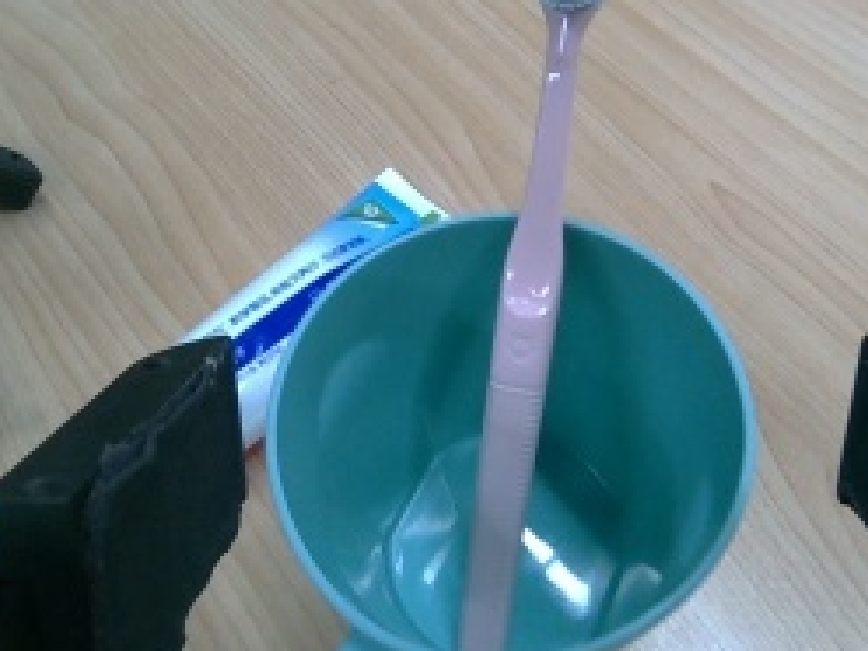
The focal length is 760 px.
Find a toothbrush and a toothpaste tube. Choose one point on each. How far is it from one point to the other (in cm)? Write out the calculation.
Toothbrush: at (505, 481), depth ≈ 16.8 cm
Toothpaste tube: at (386, 211), depth ≈ 27.3 cm
Difference across the image ≈ 8.5 cm
Depth difference = 27.3 - 16.8 = 10.5 cm
Straight-line distance = √(difference across the image² + depth difference²) = √(8.5² + 10.5²) = 13.5 cm
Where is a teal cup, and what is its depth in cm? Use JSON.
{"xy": [642, 481], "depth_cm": 19.7}
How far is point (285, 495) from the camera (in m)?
0.133
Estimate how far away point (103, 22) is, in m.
0.352
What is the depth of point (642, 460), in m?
0.192
